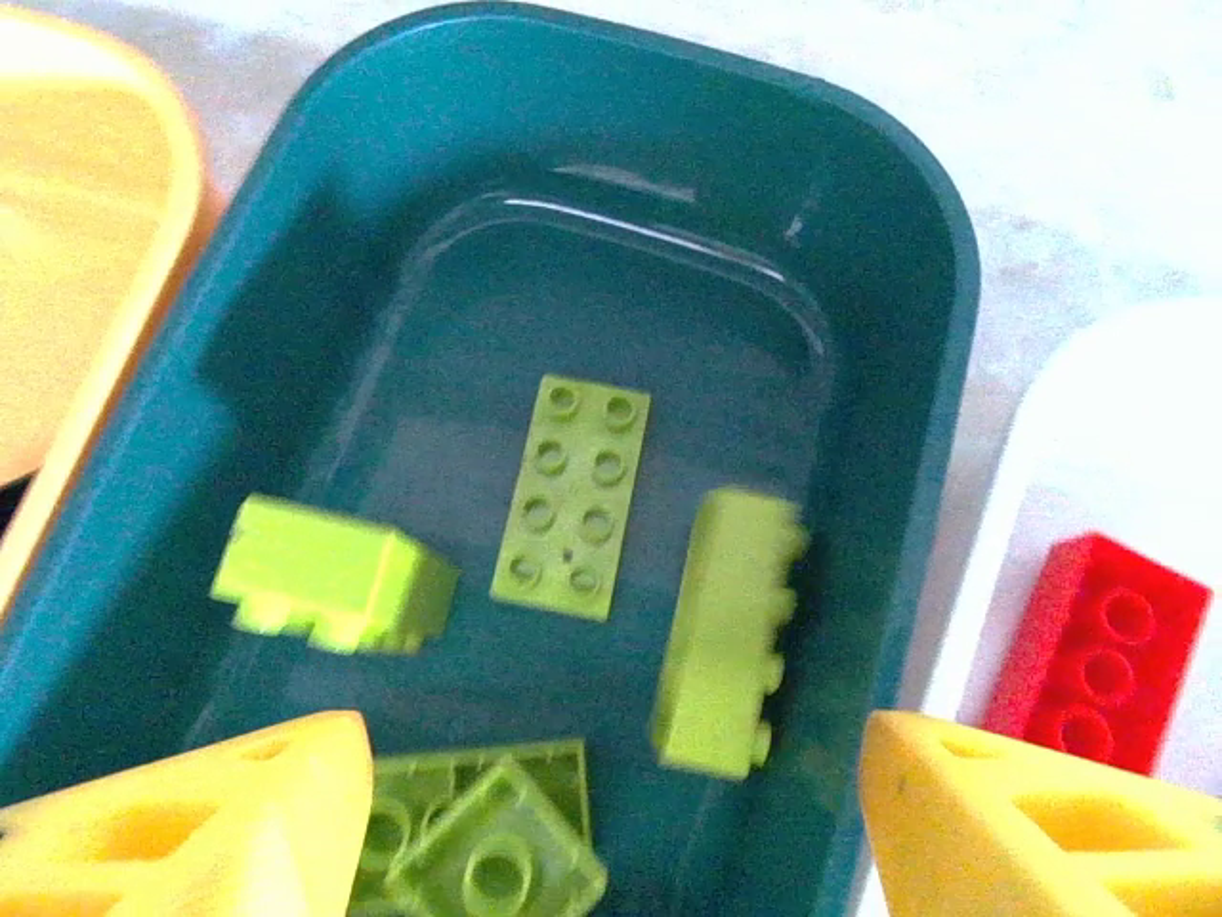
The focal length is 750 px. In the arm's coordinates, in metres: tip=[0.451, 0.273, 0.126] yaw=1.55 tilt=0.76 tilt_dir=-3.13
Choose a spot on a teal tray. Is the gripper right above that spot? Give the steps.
Teal tray: at (898, 251)
Going straight down, the gripper lands at: (626, 728)
Error right in the image ~ 0.068 m
Error up in the image ~ 0.110 m
Image right, in the arm's axes = (cos(yaw), sin(yaw)) = (cos(1.55), sin(1.55)) = (0.021, 1.000)
Image up, in the arm's axes = (-sin(yaw), cos(yaw)) = (-1.000, 0.021)
Move = error right * image right + error up * image up = 0.068 * (0.021, 1.000) + 0.110 * (-1.000, 0.021) = (-0.109, 0.070) m
Target = tip + move = (0.451, 0.273) + (-0.109, 0.070) = (0.342, 0.343) m
Distance to move = sqrt((-0.109)**2 + 0.070**2) = 0.130 m
Lined up (within 0.02 m)? 0.130 >= 0.02, so no
